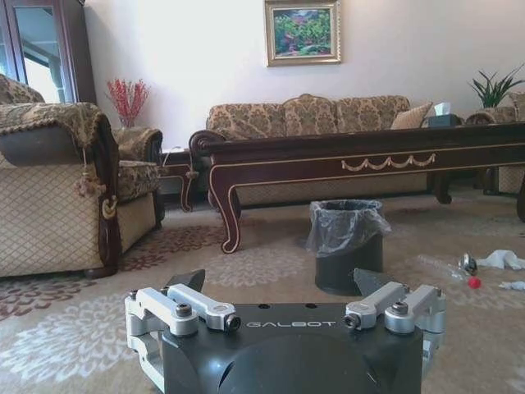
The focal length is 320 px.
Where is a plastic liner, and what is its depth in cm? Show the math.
Position in the image: (343, 223)
Edge pixels: (311, 230), (388, 223)
Span in pixels = sqrt((388 - 311)^2 + (230 - 223)^2) = 77 px
True span: about 22.0 cm
Depth = focal length * true span / span in pixels = 320 * 22.0 / 77 = 91.4 cm
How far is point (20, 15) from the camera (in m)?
2.76
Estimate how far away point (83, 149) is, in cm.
108.3
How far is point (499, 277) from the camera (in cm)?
100.9
